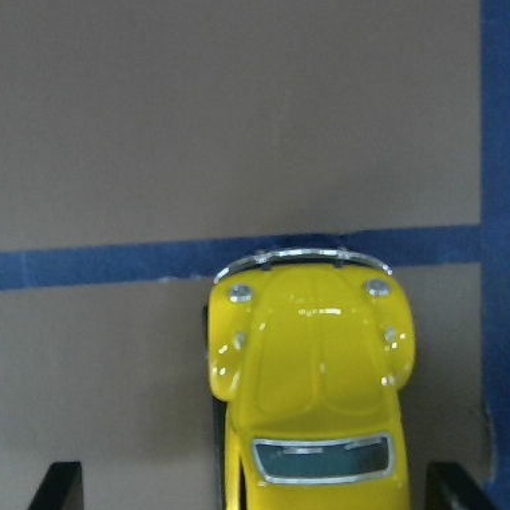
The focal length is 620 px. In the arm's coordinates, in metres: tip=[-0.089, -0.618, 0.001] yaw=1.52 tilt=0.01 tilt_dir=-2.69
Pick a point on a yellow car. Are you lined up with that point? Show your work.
Yellow car: pixel (311, 324)
Where the gripper would land: (251, 482)
Gap right in the picture: about 0.013 m
Gap up in the picture: about 0.046 m
Picture right, in the arm's axes = (cos(yaw), sin(yaw)) = (cos(1.52), sin(1.52)) = (0.051, 0.999)
Picture up, in the arm's axes = (-sin(yaw), cos(yaw)) = (-0.999, 0.051)
Move = gap right * picture right + gap up * picture up = 0.013 * (0.051, 0.999) + 0.046 * (-0.999, 0.051) = (-0.045, 0.015) m
Goal = tip + move = (-0.089, -0.618) + (-0.045, 0.015) = (-0.134, -0.603) m
Distance to move = sqrt((-0.045)^2 + 0.015^2) = 0.047 m
Lined up (within 0.02 m)? 0.047 >= 0.02, so no
